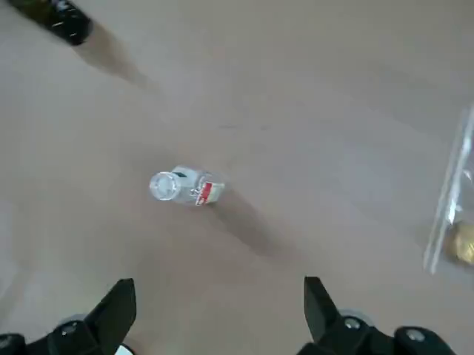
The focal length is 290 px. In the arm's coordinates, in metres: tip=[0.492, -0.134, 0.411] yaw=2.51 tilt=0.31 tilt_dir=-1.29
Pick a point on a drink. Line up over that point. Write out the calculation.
Drink: at (187, 185)
Where the gripper would land: (286, 221)
Gap right in the picture ≈ -0.136 m
Gap up in the picture ≈ 0.066 m
Picture right, in the arm's axes = (cos(yaw), sin(yaw)) = (cos(2.51), sin(2.51)) = (-0.807, 0.590)
Picture up, in the arm's axes = (-sin(yaw), cos(yaw)) = (-0.590, -0.807)
Move = gap right × picture right + gap up × picture up = -0.136 × (-0.807, 0.590) + 0.066 × (-0.590, -0.807) = (0.071, -0.134) m
Goal = tip + move = (0.492, -0.134) + (0.071, -0.134) = (0.563, -0.268) m
Length of the move = √(0.071² + (-0.134)²) = 0.152 m
Lined up to begin with (within 0.02 m)? 0.152 ≥ 0.02, so no
